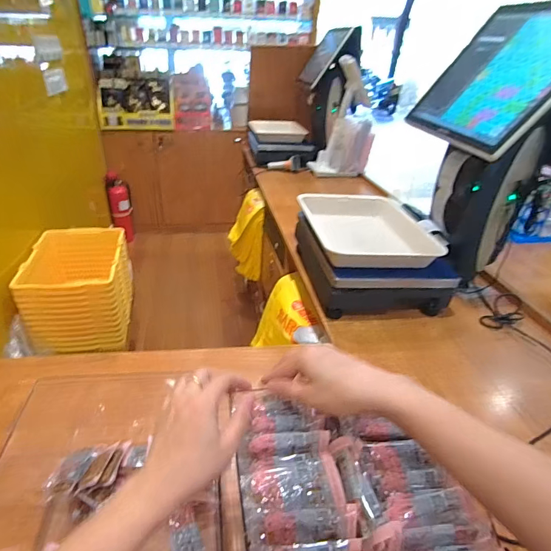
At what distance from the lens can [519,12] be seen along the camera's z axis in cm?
83.4

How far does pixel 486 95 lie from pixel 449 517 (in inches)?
30.03

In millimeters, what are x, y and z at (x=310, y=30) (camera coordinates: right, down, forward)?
(192, -1500, 2484)

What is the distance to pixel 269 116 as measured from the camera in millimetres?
2175

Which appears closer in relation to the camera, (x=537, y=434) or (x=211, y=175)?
(x=537, y=434)

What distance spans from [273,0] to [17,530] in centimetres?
271.7

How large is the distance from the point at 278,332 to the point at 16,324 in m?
0.825

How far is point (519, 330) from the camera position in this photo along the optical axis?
0.837 m

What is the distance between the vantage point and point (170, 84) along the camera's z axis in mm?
2421

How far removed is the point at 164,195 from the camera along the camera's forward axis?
8.631ft

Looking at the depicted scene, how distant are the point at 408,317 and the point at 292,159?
112.9 cm

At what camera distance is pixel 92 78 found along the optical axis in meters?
2.236

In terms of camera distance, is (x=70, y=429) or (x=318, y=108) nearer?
(x=70, y=429)

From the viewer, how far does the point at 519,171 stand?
2.651ft

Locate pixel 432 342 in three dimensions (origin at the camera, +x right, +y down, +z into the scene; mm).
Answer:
(316, 144, 788)

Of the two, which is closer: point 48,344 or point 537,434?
point 537,434

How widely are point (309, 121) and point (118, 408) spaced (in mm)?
1783

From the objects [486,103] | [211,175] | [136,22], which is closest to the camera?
[486,103]

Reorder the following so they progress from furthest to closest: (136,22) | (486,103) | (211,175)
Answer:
(211,175) > (136,22) > (486,103)

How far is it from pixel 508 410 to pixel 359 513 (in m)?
0.454

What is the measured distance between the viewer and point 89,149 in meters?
2.326

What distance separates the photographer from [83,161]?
231.5 cm

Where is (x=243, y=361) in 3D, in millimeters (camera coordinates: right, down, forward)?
(-67, 169, 688)
